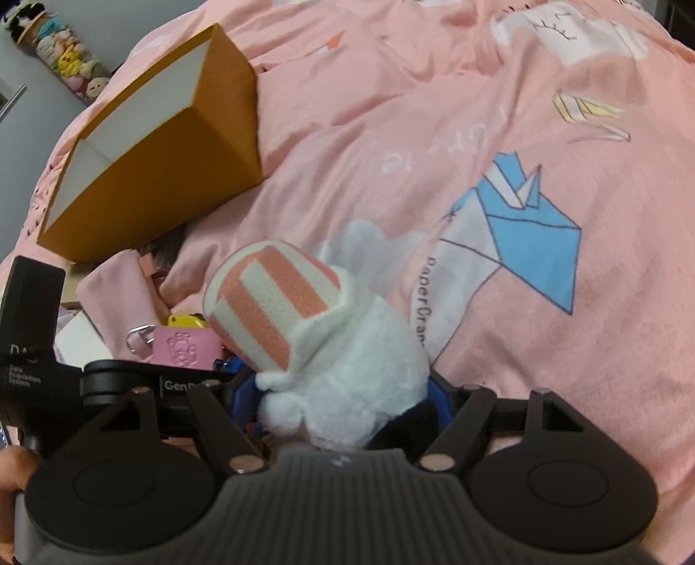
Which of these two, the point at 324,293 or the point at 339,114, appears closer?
the point at 324,293

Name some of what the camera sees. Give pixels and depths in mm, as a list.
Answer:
- white plush (348,365): 107 mm
- open orange box (165,144): 253 mm

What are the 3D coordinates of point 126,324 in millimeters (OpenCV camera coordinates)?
(-234, 33, 297)

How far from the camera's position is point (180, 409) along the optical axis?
3.20 inches

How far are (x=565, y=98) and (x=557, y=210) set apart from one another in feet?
0.325

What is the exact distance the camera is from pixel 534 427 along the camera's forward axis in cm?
6.4

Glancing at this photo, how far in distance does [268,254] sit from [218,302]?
0.082 feet

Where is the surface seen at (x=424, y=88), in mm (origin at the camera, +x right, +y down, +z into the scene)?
(78, -195, 260)

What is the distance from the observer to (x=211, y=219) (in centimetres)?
32.0

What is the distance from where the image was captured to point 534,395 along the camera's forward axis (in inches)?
3.22

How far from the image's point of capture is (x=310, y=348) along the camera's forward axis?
4.18 inches

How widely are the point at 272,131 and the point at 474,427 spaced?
32.8 cm

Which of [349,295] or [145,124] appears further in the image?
[145,124]

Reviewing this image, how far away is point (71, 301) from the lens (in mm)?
328

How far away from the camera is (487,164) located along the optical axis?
166 mm

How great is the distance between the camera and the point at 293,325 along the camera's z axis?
107mm

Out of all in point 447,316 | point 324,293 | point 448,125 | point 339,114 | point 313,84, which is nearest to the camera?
point 324,293

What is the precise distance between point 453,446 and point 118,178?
0.367 meters
